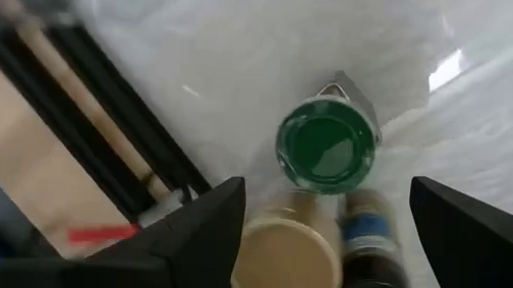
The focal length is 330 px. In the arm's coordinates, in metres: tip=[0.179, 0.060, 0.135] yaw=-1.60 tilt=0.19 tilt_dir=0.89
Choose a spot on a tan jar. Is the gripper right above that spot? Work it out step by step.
Tan jar: at (287, 264)
Where the gripper would land: (335, 154)
Offset right in the picture ~ -0.022 m
Offset up in the picture ~ -0.058 m
Picture right, in the arm's axes = (cos(yaw), sin(yaw)) = (cos(-1.60), sin(-1.60)) = (-0.029, -1.000)
Picture up, in the arm's axes = (-sin(yaw), cos(yaw)) = (1.000, -0.029)
Move = offset right * picture right + offset up * picture up = -0.022 * (-0.029, -1.000) + (-0.058) * (1.000, -0.029) = (-0.057, 0.024) m
Target = tip + move = (0.179, 0.060) + (-0.057, 0.024) = (0.122, 0.084) m
Length of the move = sqrt((-0.057)**2 + 0.024**2) = 0.062 m
Lined up (within 0.02 m)? 0.062 >= 0.02, so no
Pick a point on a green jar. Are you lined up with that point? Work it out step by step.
Green jar: at (327, 146)
Where the gripper would land: (335, 154)
Offset right in the picture ~ -0.004 m
Offset up in the picture ~ 0.004 m
Picture right, in the arm's axes = (cos(yaw), sin(yaw)) = (cos(-1.60), sin(-1.60)) = (-0.029, -1.000)
Picture up, in the arm's axes = (-sin(yaw), cos(yaw)) = (1.000, -0.029)
Move = offset right * picture right + offset up * picture up = -0.004 * (-0.029, -1.000) + 0.004 * (1.000, -0.029) = (0.004, 0.004) m
Target = tip + move = (0.179, 0.060) + (0.004, 0.004) = (0.183, 0.064) m
Length of the move = sqrt(0.004**2 + 0.004**2) = 0.006 m
Lined up (within 0.02 m)? 0.006 < 0.02, so yes
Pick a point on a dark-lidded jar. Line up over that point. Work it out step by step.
Dark-lidded jar: at (375, 252)
Where the gripper would land: (335, 154)
Offset right in the picture ~ 0.022 m
Offset up in the picture ~ -0.067 m
Picture right, in the arm's axes = (cos(yaw), sin(yaw)) = (cos(-1.60), sin(-1.60)) = (-0.029, -1.000)
Picture up, in the arm's axes = (-sin(yaw), cos(yaw)) = (1.000, -0.029)
Move = offset right * picture right + offset up * picture up = 0.022 * (-0.029, -1.000) + (-0.067) * (1.000, -0.029) = (-0.068, -0.020) m
Target = tip + move = (0.179, 0.060) + (-0.068, -0.020) = (0.111, 0.040) m
Length of the move = sqrt((-0.068)**2 + (-0.020)**2) = 0.071 m
Already lined up (within 0.02 m)? 0.071 >= 0.02, so no
